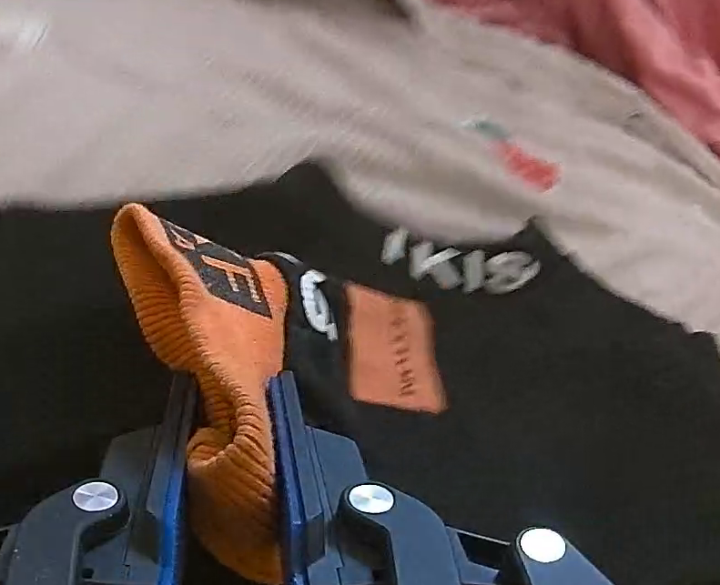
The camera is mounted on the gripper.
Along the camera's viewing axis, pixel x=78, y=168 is 19.8 cm out.
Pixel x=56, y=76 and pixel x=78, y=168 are 6.8 cm apart.
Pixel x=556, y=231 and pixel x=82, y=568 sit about 30.6 cm from each other.
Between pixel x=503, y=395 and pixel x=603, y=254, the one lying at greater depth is pixel x=603, y=254.
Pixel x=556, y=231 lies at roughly 31.6 cm from the camera.
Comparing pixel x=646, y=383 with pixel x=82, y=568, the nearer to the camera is pixel x=82, y=568.
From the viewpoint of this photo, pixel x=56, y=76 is 22.5 cm away.
